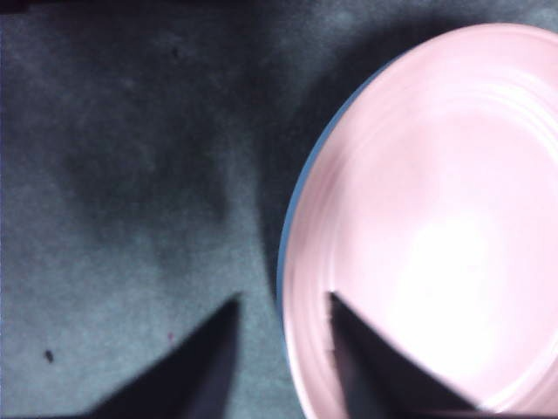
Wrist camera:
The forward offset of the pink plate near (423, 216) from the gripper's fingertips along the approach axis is 63 mm.
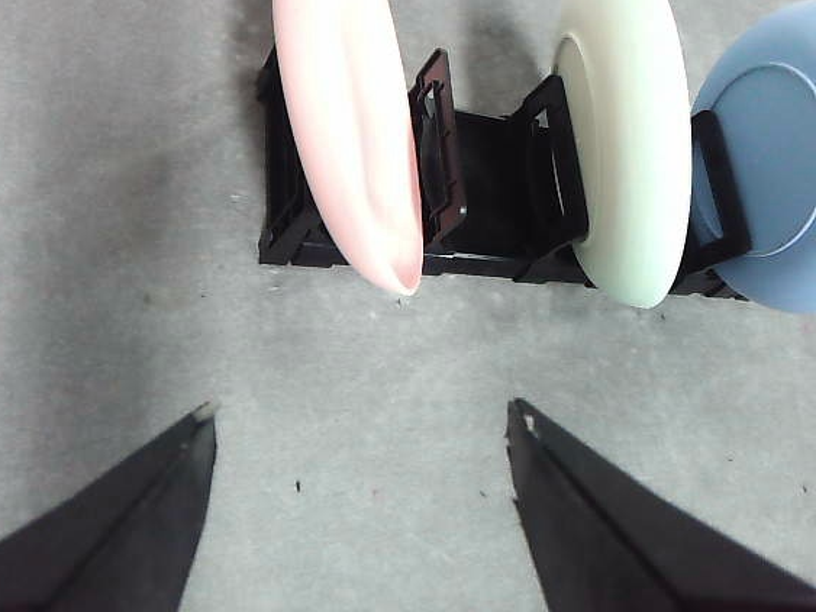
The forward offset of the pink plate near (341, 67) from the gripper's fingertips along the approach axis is 146 mm.
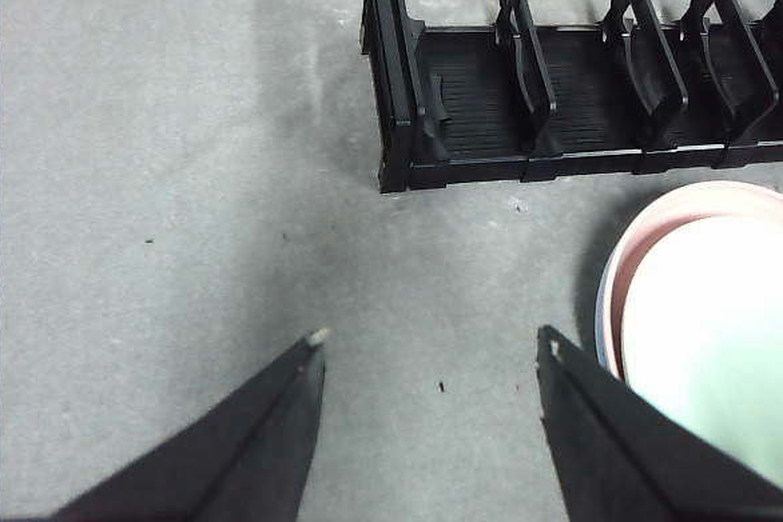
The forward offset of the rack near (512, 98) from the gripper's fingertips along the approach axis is 306 mm.
